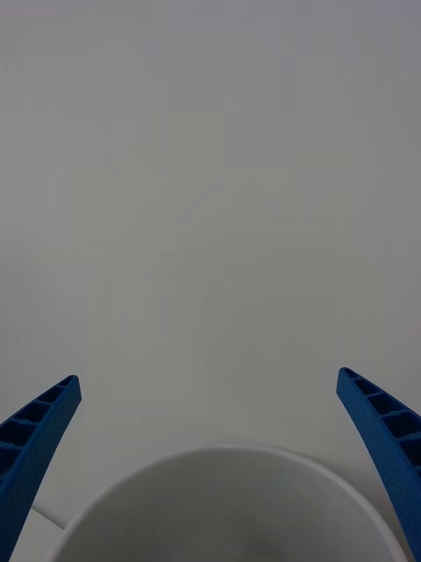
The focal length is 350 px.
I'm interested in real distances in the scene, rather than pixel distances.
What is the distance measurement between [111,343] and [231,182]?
200mm

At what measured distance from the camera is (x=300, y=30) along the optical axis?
0.717 ft

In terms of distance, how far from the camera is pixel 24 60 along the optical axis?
38.2cm

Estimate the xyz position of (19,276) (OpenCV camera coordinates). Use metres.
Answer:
(-0.241, -0.007, 0.434)

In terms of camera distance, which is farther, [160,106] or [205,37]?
[160,106]

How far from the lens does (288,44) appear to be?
0.22 meters

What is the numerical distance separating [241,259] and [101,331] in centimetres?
18.1

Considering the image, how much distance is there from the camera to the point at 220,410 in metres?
0.28

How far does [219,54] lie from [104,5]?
144mm

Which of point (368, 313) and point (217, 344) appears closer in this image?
point (368, 313)

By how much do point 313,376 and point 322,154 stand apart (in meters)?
0.15

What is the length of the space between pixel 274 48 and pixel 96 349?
311mm

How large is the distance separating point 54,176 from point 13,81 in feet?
0.43

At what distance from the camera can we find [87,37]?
326mm

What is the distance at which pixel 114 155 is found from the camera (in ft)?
1.06

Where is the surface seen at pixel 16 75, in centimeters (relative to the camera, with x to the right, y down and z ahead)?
(-22.3, -23.7, 39.3)

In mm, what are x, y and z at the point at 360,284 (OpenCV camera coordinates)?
(94, 1, 212)

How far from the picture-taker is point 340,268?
218mm

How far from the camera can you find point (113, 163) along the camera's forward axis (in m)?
0.32

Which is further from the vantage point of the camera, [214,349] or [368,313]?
[214,349]

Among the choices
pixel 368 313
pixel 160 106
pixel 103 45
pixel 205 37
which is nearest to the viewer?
pixel 368 313

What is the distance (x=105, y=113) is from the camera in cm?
32.4

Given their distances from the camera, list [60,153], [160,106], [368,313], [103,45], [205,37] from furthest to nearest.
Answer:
[60,153] → [103,45] → [160,106] → [205,37] → [368,313]
